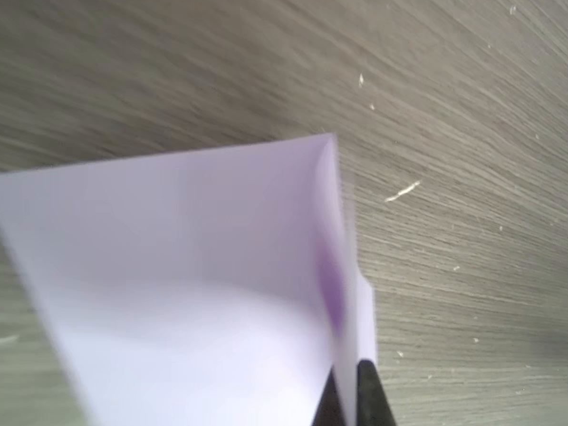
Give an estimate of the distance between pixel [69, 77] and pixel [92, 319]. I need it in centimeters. 7.7 centimeters.
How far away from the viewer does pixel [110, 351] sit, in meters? 0.134 meters.
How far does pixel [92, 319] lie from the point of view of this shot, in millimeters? 130 millimeters.
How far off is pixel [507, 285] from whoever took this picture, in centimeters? 19.2 centimeters.
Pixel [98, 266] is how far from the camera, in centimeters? 12.9 centimeters.
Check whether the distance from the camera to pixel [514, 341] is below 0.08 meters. No.
